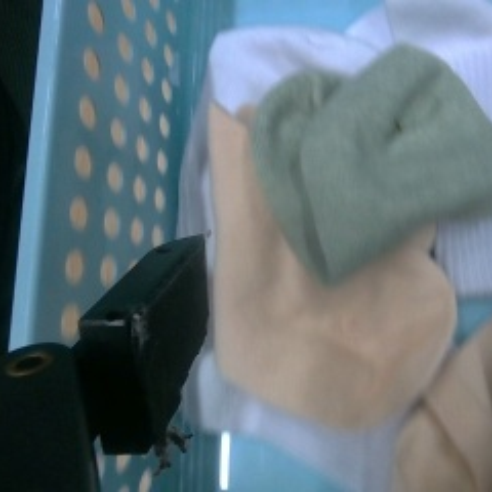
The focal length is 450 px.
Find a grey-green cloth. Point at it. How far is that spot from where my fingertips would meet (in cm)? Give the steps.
Where the fingertips would meet: pixel (348, 271), depth ≈ 11.2 cm
Grey-green cloth: pixel (384, 156), depth ≈ 15.1 cm
Ahead = object depth − fingertip depth = 15.1 − 11.2 = 3.9 cm
Right of the fingertips ≈ 1.5 cm
Down from the fingertips ≈ -3.7 cm
Straight-line distance = √(ahead² + right² + down²) = √(3.9² + 1.5² + (-3.7)²) = 5.6 cm
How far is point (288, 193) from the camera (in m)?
0.155
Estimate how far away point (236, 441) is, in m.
0.179
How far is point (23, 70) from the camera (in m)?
0.238
